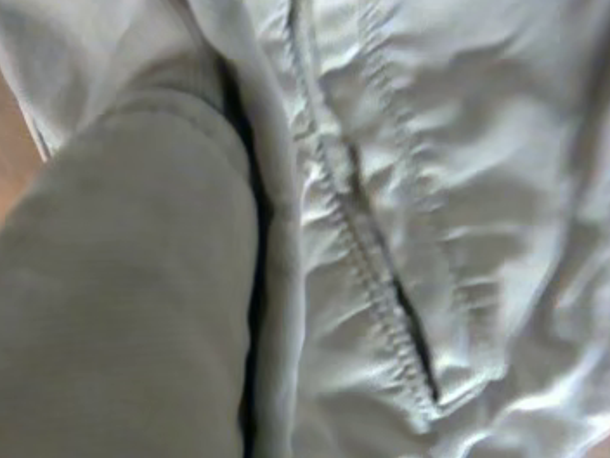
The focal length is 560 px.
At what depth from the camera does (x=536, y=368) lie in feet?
0.854

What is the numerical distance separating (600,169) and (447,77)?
0.073 metres

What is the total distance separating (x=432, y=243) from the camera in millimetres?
226

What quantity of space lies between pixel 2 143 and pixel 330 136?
0.114 meters

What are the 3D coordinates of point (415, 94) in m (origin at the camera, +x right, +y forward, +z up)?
(0.036, 0.198, 0.045)

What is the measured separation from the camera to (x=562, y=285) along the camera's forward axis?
0.811 feet

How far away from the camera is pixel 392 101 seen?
0.198 meters

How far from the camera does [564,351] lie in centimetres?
25.9

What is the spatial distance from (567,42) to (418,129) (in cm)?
5.4

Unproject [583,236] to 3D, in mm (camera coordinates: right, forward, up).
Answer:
(109, 238, -4)

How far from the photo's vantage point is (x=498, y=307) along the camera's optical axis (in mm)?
243

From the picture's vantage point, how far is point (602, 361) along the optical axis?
267mm

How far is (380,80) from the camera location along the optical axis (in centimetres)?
19.4

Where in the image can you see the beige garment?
(122, 347)
